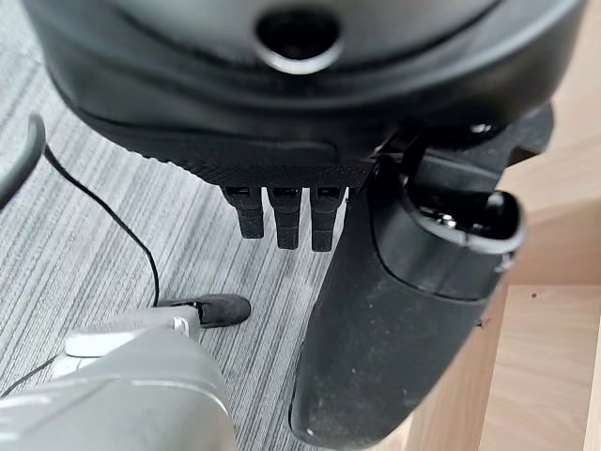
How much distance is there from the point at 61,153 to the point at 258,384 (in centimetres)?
57.5

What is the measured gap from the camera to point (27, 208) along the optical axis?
0.492 metres

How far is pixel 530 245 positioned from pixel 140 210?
732mm

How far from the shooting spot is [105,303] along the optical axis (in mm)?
519

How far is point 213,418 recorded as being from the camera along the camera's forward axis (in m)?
0.152

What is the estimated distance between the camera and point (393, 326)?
60 mm

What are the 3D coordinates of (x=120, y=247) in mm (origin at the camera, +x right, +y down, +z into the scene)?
(-361, 20, 533)

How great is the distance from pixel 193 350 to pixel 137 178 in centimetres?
46.9

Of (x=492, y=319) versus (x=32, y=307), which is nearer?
(x=32, y=307)

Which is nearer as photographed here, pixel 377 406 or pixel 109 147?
pixel 377 406

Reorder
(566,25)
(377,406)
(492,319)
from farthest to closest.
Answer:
(492,319) → (377,406) → (566,25)

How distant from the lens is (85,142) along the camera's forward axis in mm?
529

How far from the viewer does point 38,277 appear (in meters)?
0.490

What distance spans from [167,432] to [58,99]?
65.8cm

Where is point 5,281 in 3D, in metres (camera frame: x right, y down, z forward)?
(-0.521, 0.075, 0.473)

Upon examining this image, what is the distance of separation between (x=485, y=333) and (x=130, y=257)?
788 mm

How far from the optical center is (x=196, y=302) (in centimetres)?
53.7

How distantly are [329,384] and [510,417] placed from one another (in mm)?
671

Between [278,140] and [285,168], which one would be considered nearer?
[278,140]

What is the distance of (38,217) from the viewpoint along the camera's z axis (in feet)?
1.631

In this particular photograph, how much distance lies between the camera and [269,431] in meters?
0.587

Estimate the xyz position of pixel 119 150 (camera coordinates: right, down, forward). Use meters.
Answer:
(-0.372, -0.165, 0.546)

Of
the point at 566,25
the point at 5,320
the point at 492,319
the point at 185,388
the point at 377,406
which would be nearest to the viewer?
the point at 566,25
